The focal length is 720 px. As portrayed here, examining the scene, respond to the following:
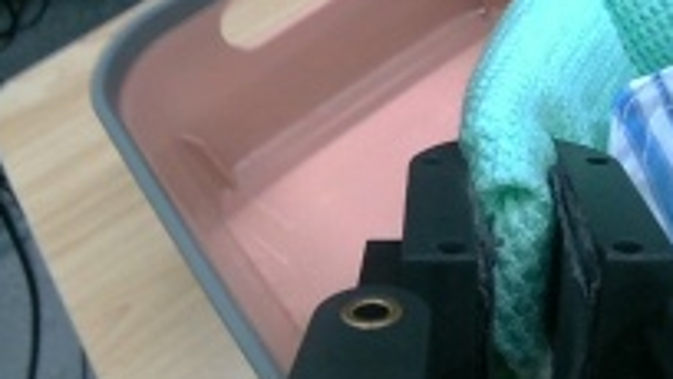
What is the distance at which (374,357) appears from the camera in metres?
0.068

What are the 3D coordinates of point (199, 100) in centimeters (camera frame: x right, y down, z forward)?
(-5.5, -3.7, 31.2)

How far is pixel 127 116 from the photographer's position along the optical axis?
0.274 m

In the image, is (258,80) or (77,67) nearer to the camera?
(258,80)

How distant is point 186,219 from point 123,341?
0.338 ft

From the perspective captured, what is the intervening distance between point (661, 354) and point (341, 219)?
0.797ft

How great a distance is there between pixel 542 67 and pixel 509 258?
0.102 feet

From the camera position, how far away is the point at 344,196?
0.317 m

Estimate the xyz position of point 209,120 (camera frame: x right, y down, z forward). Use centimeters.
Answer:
(-5.2, -2.9, 32.0)

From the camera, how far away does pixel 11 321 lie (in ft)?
3.966

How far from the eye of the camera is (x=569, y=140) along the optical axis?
10.5 cm

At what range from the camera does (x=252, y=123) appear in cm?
33.2

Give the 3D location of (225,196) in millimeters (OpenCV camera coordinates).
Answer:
(-48, 3, 336)

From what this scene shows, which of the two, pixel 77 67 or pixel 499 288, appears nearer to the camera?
pixel 499 288

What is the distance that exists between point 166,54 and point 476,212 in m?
0.224

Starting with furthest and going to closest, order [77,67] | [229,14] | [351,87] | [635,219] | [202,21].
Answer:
[77,67] → [351,87] → [229,14] → [202,21] → [635,219]

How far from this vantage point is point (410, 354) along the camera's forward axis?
6.8cm

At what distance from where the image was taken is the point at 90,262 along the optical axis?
342 millimetres

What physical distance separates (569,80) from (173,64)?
0.216 meters

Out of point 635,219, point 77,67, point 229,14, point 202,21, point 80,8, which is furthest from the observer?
point 80,8

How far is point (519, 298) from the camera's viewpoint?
9.2 cm

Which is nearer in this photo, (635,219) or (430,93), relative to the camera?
(635,219)

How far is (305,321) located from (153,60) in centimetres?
11.6
